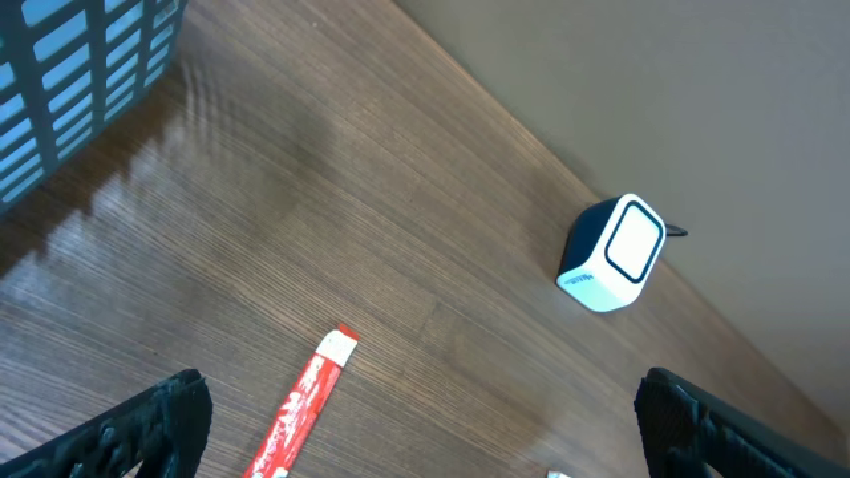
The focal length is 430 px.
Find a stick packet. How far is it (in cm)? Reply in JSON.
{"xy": [306, 406], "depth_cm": 33.5}
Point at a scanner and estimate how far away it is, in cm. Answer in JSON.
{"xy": [614, 252], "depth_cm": 48.9}
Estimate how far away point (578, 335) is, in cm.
52.2
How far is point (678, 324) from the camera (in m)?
0.642
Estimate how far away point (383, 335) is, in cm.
38.9
